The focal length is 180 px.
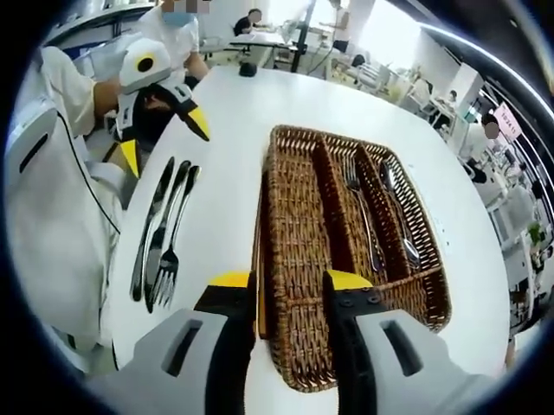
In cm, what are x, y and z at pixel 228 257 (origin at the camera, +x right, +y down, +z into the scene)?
(-6.7, 7.5, 19.7)

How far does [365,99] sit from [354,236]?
2.141 ft

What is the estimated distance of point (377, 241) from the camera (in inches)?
9.64

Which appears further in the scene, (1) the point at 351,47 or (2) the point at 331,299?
(1) the point at 351,47

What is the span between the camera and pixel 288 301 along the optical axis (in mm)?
139

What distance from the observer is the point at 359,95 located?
66.2 cm

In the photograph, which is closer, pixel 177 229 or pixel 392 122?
pixel 177 229

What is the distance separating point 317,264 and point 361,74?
274.0 centimetres

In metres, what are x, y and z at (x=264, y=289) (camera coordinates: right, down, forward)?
(-0.024, 0.105, 0.178)

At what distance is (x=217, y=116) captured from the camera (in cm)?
35.2

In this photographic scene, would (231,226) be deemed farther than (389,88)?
No

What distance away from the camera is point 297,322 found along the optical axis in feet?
0.53

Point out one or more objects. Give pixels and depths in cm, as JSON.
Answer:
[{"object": "tray", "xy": [299, 259], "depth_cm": 20.9}, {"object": "stored spoon", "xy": [411, 252], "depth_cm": 22.0}, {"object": "stored fork", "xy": [352, 181], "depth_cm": 30.6}]

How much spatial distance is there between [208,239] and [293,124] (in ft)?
0.97

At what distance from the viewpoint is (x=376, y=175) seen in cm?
27.0

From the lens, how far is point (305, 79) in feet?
2.01

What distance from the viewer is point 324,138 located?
0.969ft

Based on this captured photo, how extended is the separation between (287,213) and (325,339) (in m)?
0.17
